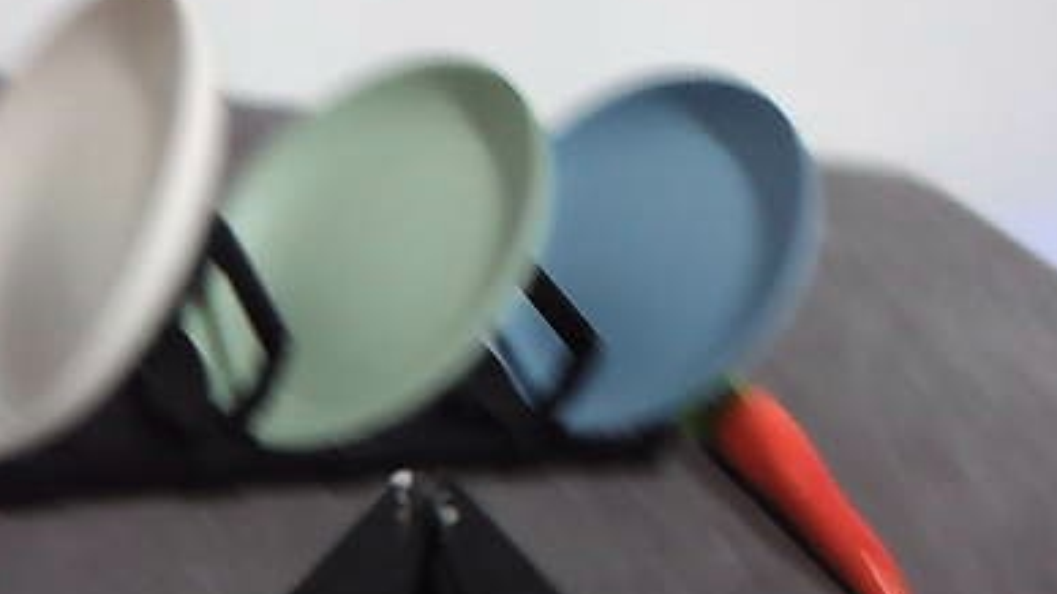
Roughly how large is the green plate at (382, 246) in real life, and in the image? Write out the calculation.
True span: about 18.5 cm
Edge pixels: (197, 364), (545, 150)
Apparent span = sqrt((545 - 197)^2 + (364 - 150)^2) = 409 px
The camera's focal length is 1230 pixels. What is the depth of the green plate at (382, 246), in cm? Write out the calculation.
Depth = focal length * true span / apparent span = 1230 * 18.5 / 409 = 55.6 cm
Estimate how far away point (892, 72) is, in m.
1.15
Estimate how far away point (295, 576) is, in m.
0.49
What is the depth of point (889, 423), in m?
0.74
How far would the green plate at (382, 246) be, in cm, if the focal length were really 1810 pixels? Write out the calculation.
Depth = focal length * true span / apparent span = 1810 * 18.5 / 409 = 81.9 cm
